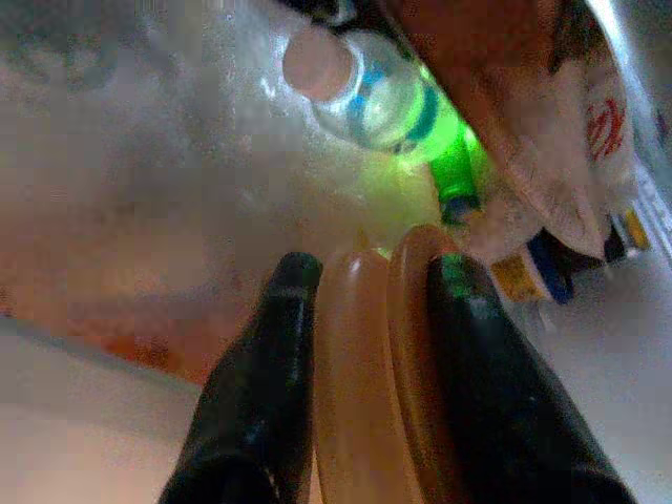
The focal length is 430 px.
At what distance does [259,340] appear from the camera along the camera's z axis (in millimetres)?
68

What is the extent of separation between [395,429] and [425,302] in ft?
0.078

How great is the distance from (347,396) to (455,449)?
18mm

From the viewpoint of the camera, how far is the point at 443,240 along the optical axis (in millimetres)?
99

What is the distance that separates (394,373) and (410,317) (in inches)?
0.40

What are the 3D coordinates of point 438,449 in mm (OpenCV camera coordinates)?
(14, 29, 62)

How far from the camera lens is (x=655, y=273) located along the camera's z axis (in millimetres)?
388

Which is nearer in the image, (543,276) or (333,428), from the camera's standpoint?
(333,428)

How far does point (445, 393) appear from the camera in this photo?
0.066 meters

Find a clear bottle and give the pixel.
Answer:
[368,88]

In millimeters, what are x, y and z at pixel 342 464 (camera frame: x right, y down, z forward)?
(0, 33, 66)

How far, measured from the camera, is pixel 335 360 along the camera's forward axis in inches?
2.81

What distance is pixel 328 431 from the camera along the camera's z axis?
6.8 centimetres

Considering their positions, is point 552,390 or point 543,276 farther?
point 543,276

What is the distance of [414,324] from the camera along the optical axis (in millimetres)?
74

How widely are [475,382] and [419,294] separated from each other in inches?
0.88

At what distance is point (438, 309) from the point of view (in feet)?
0.244
